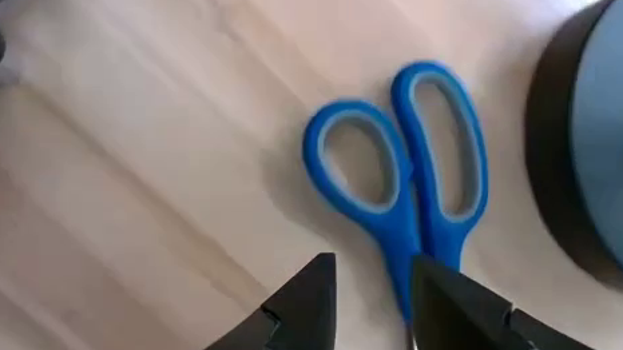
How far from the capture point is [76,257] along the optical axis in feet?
0.51

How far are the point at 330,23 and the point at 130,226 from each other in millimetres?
110

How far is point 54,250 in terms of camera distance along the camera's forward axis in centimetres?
15.4

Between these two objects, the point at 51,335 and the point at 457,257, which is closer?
the point at 51,335

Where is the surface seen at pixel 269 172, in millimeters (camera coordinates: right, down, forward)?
(-16, -1, 169)

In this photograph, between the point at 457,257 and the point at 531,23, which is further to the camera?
the point at 531,23

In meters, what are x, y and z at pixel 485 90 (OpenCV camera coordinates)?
(0.077, -0.037, 0.188)

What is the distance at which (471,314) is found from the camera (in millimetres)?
69

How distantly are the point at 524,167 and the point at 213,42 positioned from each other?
14.2 cm

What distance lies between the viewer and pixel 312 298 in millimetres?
76

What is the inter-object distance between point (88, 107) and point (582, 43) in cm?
19.1

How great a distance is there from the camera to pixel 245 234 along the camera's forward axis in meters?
0.17

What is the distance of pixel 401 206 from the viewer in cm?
17.1

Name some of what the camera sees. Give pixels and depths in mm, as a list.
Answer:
- blue-handled scissors (408, 185): 175 mm

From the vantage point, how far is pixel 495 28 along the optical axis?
0.19 metres

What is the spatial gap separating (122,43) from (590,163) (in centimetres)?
18.4

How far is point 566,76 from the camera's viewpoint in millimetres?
172

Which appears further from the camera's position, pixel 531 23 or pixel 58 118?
pixel 531 23
